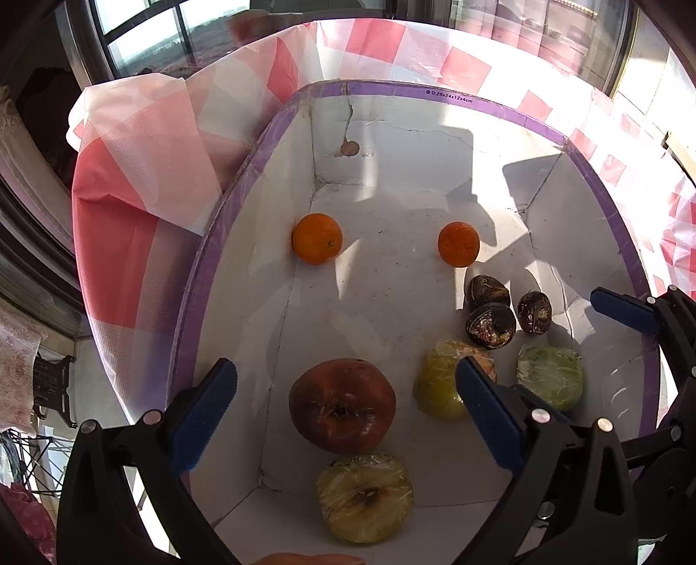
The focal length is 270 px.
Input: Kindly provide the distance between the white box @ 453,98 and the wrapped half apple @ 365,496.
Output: 29.9 cm
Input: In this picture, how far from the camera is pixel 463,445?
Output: 16.4 cm
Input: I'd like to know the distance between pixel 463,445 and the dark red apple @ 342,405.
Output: 11.0 cm
